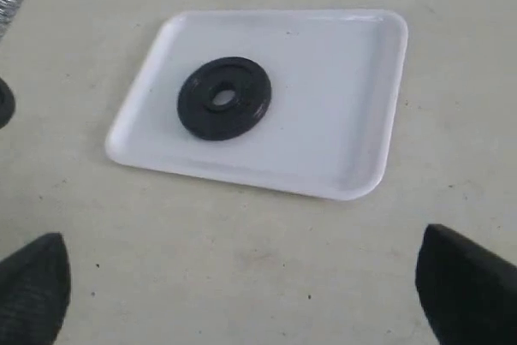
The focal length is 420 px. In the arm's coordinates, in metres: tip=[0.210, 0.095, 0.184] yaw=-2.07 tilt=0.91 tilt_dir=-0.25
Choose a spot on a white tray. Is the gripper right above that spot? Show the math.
White tray: at (331, 62)
Spot straight below the gripper: (323, 334)
Error right in the image ≈ 0.026 m
Error up in the image ≈ 0.232 m
Image right, in the arm's axes = (cos(yaw), sin(yaw)) = (cos(-2.07), sin(-2.07)) = (-0.479, -0.878)
Image up, in the arm's axes = (-sin(yaw), cos(yaw)) = (0.878, -0.479)
Move = error right · image right + error up · image up = 0.026 · (-0.479, -0.878) + 0.232 · (0.878, -0.479) = (0.191, -0.134) m
New position = tip + move = (0.210, 0.095) + (0.191, -0.134) = (0.401, -0.039) m
Length of the move = √(0.191² + (-0.134)²) = 0.233 m
Lined up (within 0.02 m)? 0.233 ≥ 0.02, so no
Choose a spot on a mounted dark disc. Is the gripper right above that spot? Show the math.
Mounted dark disc: at (224, 98)
Spot straight below the gripper: (323, 334)
Error right in the image ≈ -0.077 m
Error up in the image ≈ 0.208 m
Image right, in the arm's axes = (cos(yaw), sin(yaw)) = (cos(-2.07), sin(-2.07)) = (-0.479, -0.878)
Image up, in the arm's axes = (-sin(yaw), cos(yaw)) = (0.878, -0.479)
Move = error right · image right + error up · image up = -0.077 · (-0.479, -0.878) + 0.208 · (0.878, -0.479) = (0.220, -0.032) m
New position = tip + move = (0.210, 0.095) + (0.220, -0.032) = (0.430, 0.063) m
Length of the move = √(0.220² + (-0.032)²) = 0.222 m
Lined up (within 0.02 m)? 0.222 ≥ 0.02, so no
